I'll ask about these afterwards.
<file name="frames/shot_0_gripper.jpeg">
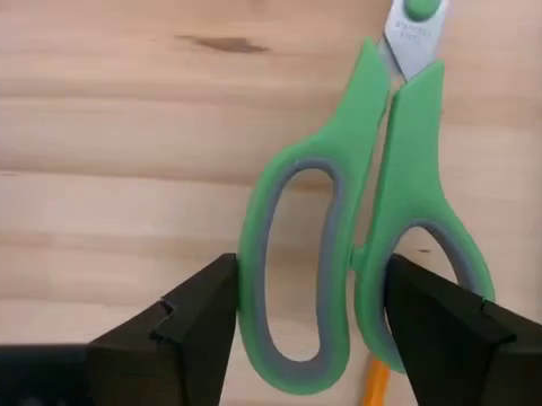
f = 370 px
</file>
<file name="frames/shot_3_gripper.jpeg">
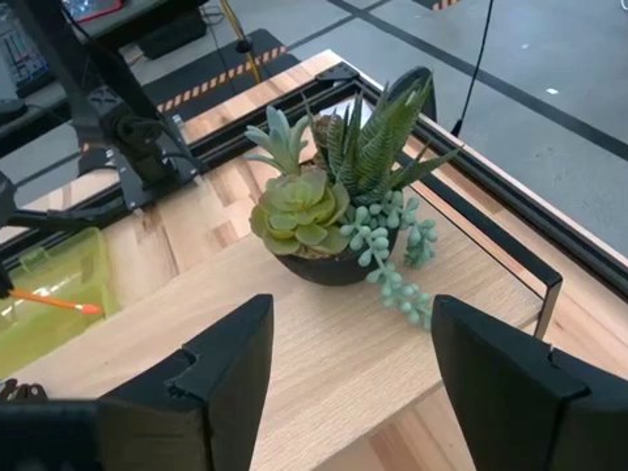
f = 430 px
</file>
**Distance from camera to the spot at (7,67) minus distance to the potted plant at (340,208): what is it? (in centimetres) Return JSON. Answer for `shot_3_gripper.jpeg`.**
{"answer_cm": 84.6}

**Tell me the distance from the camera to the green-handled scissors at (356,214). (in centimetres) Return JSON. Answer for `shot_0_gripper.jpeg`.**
{"answer_cm": 10.2}

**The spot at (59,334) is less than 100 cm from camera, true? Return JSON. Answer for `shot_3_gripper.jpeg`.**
{"answer": true}

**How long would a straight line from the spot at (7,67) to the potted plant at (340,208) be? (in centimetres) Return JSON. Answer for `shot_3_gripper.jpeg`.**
{"answer_cm": 125.1}

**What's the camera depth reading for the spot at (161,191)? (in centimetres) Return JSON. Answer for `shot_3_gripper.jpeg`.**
{"answer_cm": 67.4}

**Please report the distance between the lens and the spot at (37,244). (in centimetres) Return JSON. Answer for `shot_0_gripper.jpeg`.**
{"answer_cm": 14.5}

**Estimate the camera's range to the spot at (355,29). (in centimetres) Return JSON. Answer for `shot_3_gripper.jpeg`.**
{"answer_cm": 274.0}

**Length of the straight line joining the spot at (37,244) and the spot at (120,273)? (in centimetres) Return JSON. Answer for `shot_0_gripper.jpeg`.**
{"answer_cm": 3.5}

